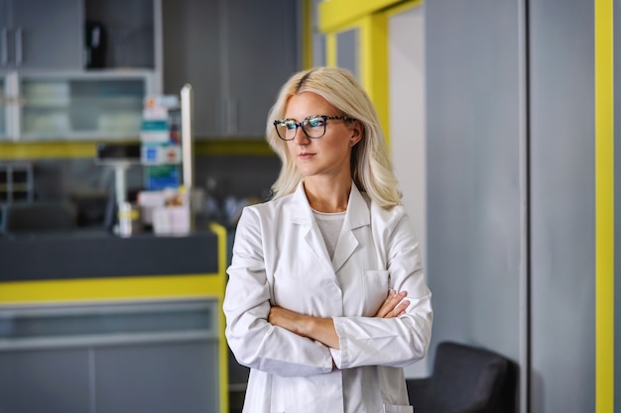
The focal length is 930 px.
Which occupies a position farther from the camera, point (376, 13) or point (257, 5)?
point (257, 5)

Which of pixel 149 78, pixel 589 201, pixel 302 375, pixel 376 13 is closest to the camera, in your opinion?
pixel 302 375

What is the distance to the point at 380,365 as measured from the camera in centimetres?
210

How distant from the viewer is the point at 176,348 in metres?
4.42

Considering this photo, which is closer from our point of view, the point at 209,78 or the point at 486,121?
the point at 486,121

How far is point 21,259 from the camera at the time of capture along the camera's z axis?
4262mm

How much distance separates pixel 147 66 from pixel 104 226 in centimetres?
119

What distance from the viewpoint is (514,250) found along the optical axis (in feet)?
10.7

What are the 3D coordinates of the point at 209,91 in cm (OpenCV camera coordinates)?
(-72, -82, 665)

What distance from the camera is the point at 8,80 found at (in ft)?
20.7

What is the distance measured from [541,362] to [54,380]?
7.53 ft

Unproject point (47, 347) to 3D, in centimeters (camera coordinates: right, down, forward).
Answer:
(-121, 65, 428)

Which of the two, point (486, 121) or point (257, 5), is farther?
point (257, 5)

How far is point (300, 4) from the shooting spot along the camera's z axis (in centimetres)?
658

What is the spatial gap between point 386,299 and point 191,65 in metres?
4.77

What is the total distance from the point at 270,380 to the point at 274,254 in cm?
29

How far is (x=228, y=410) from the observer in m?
4.52

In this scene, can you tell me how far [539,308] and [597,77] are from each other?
846 mm

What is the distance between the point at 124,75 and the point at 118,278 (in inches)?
99.0

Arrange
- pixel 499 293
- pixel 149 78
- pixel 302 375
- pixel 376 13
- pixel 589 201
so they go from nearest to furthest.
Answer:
pixel 302 375 < pixel 589 201 < pixel 499 293 < pixel 376 13 < pixel 149 78

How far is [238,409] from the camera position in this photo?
4918 millimetres

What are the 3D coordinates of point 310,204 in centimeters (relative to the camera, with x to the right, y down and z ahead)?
(0, 0, 219)

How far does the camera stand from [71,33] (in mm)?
6395
